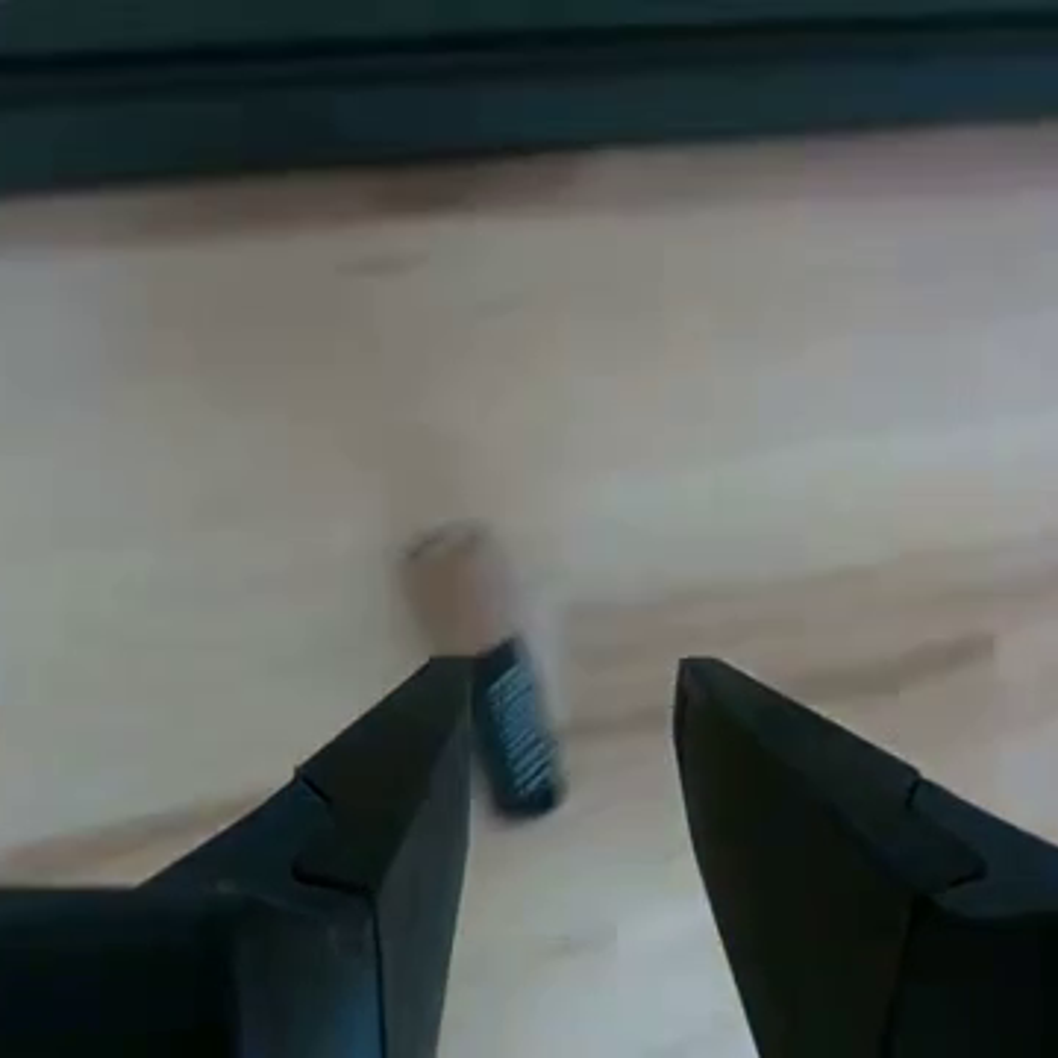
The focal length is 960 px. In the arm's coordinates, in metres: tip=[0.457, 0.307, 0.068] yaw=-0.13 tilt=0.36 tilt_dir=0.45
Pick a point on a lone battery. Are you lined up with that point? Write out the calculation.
Lone battery: at (498, 662)
Going straight down, the gripper lands at: (463, 620)
Error right in the image ≈ 0.005 m
Error up in the image ≈ -0.007 m
Image right, in the arm's axes = (cos(yaw), sin(yaw)) = (cos(-0.13), sin(-0.13)) = (0.992, -0.130)
Image up, in the arm's axes = (-sin(yaw), cos(yaw)) = (0.130, 0.992)
Move = error right × image right + error up × image up = 0.005 × (0.992, -0.130) + (-0.007) × (0.130, 0.992) = (0.004, -0.008) m
New position = tip + move = (0.457, 0.307) + (0.004, -0.008) = (0.461, 0.299) m
Distance to move = √(0.004² + (-0.008)²) = 0.009 m
Lined up (within 0.02 m)? 0.009 < 0.02, so yes
